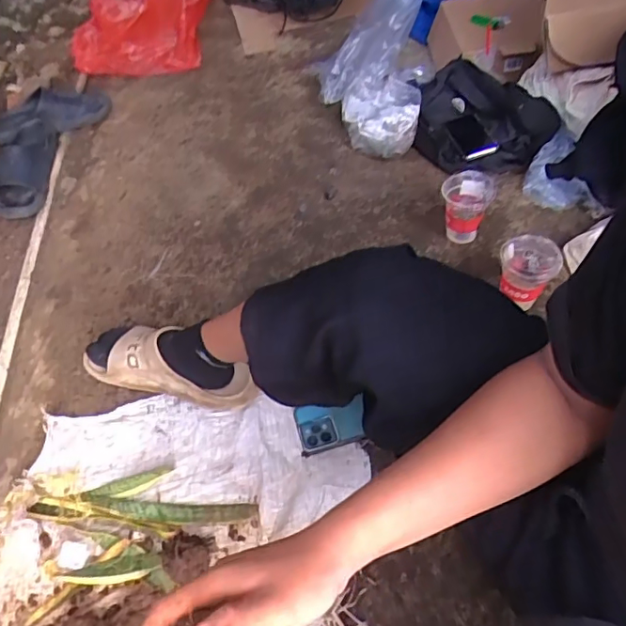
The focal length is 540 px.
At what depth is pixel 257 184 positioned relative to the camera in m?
1.20

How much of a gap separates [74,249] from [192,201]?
0.27 meters

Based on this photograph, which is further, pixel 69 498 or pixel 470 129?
pixel 470 129

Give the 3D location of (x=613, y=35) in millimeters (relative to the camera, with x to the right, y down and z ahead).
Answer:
(572, -529, 1028)

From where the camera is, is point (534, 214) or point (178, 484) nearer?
point (178, 484)

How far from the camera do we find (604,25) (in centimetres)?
101.5

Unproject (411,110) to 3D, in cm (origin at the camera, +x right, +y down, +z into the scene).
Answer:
(22.4, -46.2, 123.0)

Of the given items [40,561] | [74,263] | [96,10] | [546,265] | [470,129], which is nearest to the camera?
[40,561]

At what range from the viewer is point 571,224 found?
1.07m

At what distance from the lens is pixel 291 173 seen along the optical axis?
125.3cm

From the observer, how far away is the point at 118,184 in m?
1.26

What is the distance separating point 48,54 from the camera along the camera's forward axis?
1.53 m

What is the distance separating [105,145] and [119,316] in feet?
1.86

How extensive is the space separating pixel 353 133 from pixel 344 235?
0.34 metres

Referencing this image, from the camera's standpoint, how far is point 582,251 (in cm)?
98.8

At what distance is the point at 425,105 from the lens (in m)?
1.26

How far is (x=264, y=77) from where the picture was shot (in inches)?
62.51

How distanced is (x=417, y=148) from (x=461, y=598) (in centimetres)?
93.7

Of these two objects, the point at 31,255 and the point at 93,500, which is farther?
the point at 31,255

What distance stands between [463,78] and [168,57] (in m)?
0.86

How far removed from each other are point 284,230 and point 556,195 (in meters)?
0.56

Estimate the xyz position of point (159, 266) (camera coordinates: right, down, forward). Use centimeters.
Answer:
(-30.6, -9.3, 107.3)

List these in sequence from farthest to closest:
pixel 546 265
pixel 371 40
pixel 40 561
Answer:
pixel 371 40 > pixel 546 265 > pixel 40 561
